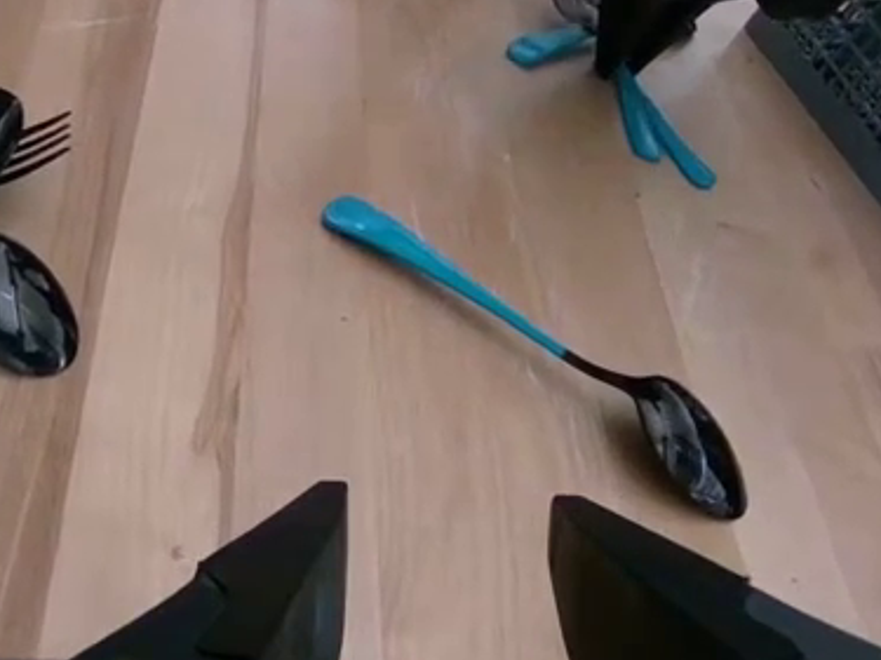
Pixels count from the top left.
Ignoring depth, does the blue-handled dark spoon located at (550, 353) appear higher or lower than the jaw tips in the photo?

Higher.

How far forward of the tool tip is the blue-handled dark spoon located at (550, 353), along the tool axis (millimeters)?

181 millimeters.

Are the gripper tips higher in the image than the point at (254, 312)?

No.

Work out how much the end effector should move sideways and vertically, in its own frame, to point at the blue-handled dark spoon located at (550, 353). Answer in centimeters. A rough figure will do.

Right: 5 centimeters; down: 4 centimeters.

